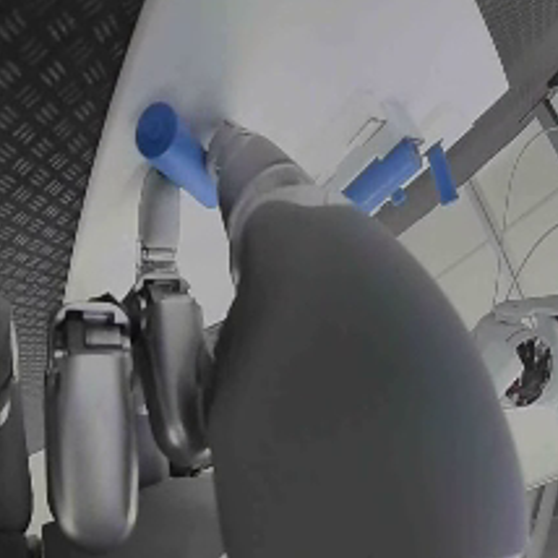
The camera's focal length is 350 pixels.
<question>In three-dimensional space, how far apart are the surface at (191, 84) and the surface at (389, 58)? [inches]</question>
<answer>3.8 in</answer>
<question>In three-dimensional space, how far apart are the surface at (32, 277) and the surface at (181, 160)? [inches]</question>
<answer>3.5 in</answer>
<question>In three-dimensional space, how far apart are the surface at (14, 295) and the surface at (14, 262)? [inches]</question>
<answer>1.0 in</answer>
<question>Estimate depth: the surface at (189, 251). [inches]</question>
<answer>7.5 in</answer>
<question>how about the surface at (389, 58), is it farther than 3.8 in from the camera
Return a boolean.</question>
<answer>True</answer>
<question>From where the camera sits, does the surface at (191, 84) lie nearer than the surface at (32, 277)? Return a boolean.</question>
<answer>True</answer>
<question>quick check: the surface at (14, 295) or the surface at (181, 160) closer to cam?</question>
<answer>The surface at (181, 160)</answer>
